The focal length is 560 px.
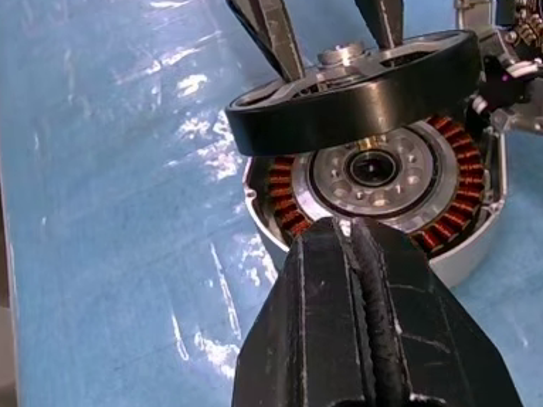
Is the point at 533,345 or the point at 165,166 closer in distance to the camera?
the point at 533,345

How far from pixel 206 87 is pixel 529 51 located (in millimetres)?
159

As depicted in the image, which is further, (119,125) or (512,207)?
(119,125)

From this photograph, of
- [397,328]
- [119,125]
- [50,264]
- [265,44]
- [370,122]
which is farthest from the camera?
[119,125]

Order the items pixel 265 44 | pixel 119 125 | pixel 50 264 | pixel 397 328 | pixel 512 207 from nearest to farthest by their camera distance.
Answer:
pixel 397 328 → pixel 265 44 → pixel 512 207 → pixel 50 264 → pixel 119 125

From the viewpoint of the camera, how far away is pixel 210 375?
0.667 ft

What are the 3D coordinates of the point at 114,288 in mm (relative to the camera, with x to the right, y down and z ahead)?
(-64, 35, 233)

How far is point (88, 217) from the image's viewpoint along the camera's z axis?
0.257m

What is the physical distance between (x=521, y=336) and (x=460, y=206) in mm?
51

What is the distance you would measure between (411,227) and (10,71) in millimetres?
270

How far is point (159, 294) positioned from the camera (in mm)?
226

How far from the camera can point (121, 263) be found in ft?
0.784

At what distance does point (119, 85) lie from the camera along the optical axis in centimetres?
30.6

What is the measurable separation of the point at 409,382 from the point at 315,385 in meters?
0.010

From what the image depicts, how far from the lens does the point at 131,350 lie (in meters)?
0.215

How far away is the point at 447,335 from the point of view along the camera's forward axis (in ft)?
0.226

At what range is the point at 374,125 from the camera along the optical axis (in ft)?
0.409

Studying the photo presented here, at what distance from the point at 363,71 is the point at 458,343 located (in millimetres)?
102

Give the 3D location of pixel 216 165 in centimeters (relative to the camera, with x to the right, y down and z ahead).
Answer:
(-2.5, -1.8, 25.9)

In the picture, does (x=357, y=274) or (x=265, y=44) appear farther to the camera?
(x=265, y=44)

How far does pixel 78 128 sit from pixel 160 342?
0.135m

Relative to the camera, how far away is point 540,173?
220 mm

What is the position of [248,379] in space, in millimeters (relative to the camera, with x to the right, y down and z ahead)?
(-3, 21, 68)
